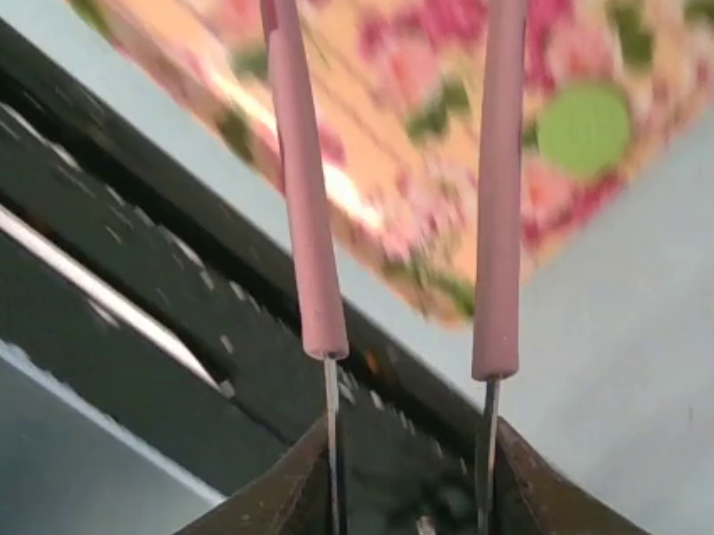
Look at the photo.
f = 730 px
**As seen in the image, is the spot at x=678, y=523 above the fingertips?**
no

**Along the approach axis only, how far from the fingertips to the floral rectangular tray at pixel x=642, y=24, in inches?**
9.7 in

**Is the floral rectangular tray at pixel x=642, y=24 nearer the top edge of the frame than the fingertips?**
yes

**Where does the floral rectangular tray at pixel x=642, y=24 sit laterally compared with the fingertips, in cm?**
10.7 cm right

